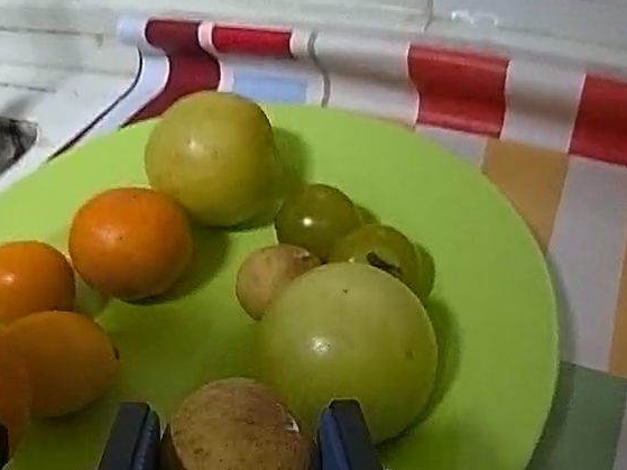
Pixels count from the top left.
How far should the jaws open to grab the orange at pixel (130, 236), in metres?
Approximately 0.041 m.

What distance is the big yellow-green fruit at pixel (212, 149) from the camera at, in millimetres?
I'd say 232 mm.

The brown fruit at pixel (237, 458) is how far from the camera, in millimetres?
It's roughly 108 mm from the lens.

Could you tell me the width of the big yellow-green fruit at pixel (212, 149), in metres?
It measures about 0.047 m.

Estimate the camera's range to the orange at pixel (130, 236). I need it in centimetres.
It's roughly 21.9 cm from the lens.

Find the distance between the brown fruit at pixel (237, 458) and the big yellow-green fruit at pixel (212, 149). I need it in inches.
Somewhere around 5.5 in.

